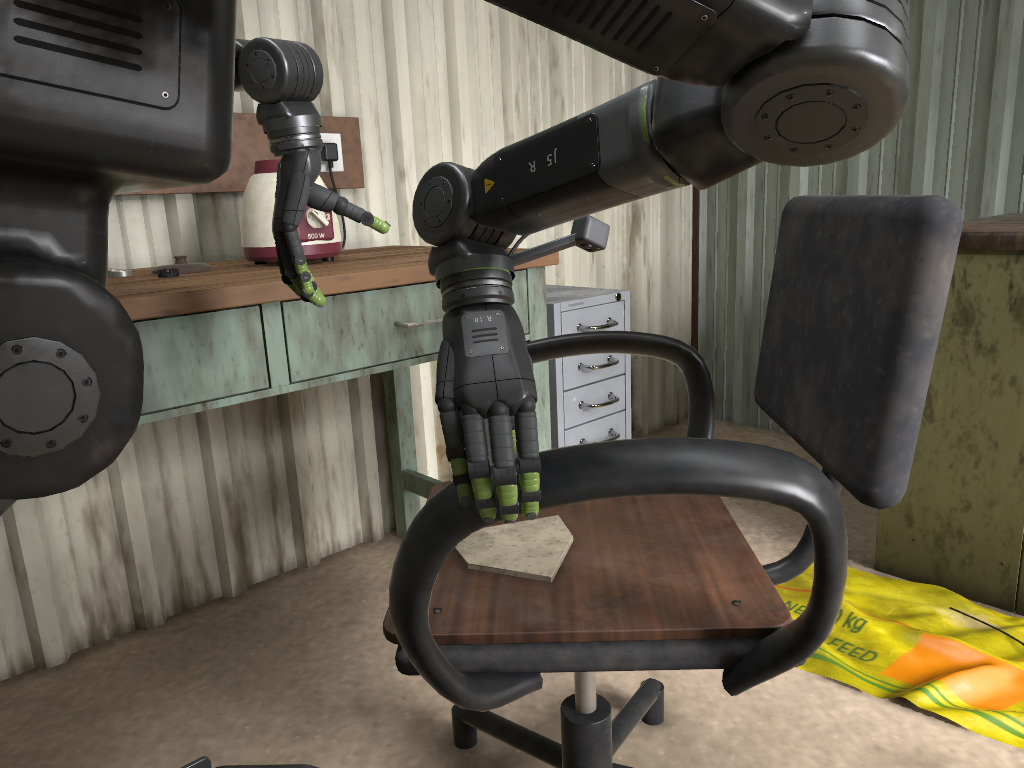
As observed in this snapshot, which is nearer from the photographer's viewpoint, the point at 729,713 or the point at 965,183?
the point at 729,713

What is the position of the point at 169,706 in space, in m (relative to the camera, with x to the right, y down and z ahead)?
(-0.617, 0.581, 1.388)

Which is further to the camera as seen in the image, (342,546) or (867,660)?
(342,546)

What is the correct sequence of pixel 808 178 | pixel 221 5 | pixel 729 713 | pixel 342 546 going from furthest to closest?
pixel 808 178
pixel 342 546
pixel 729 713
pixel 221 5

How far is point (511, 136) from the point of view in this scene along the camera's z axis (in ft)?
7.066

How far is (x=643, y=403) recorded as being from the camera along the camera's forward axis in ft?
9.003

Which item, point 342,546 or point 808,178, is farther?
point 808,178

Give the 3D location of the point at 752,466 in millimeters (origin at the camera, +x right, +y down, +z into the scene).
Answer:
(198, 68, 634)

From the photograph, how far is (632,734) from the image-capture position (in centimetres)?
126.2

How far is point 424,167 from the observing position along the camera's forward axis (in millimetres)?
1991

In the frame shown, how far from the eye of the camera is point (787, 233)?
1008 mm

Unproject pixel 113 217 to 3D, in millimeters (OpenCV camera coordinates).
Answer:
(-780, -326, 1508)

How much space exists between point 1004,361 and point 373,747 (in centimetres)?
135.5

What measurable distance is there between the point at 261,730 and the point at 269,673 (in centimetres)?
16.8

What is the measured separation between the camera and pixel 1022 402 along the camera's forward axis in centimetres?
147.4

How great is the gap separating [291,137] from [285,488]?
116.2cm

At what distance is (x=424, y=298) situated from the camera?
1329 millimetres

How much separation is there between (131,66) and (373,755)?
3.732 ft

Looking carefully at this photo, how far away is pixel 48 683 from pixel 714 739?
1.235 metres

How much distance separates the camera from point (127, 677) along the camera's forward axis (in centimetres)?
148.1

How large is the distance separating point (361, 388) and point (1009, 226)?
4.815 ft

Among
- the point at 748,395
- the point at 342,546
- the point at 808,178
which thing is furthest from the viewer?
the point at 748,395

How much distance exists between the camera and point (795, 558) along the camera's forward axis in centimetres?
95.5
